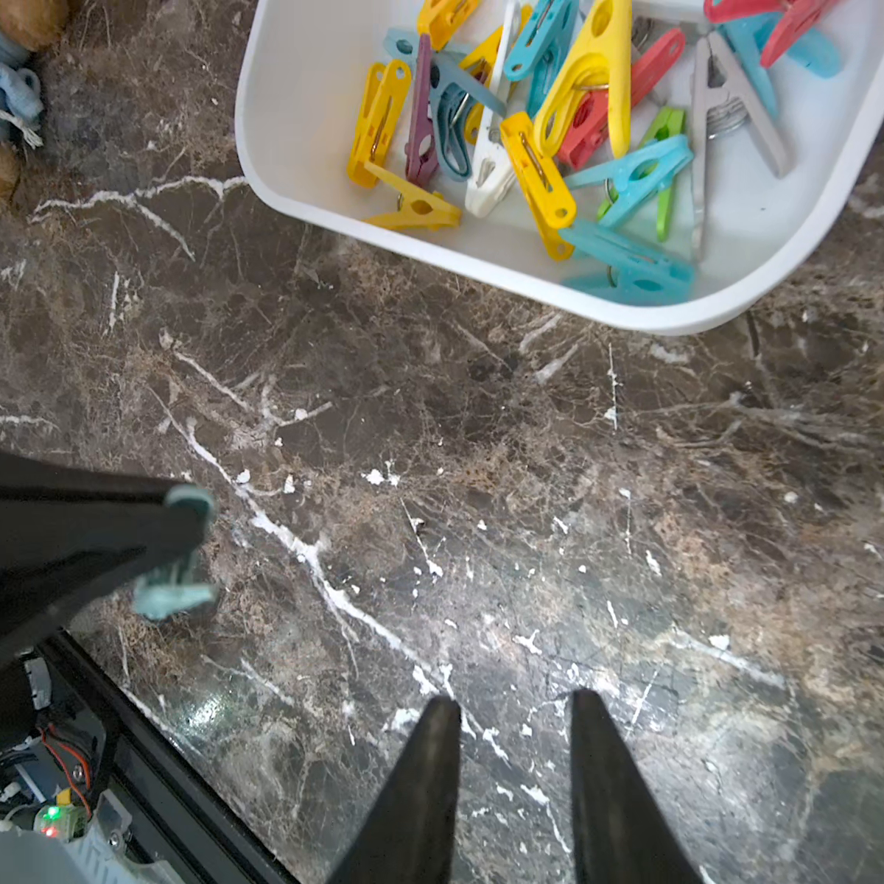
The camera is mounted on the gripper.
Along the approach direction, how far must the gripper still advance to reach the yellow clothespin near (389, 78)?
Approximately 22.6 cm.
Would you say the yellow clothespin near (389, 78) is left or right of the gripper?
Left, judging by the image.
